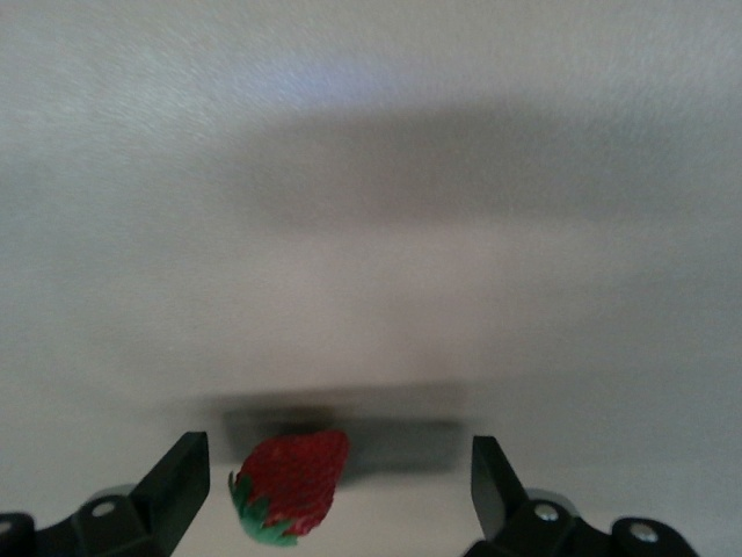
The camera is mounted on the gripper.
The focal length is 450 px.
(1) How far are the tips of the gripper jaws from the strawberry? [inches] Digits only.
Solution: 1.4
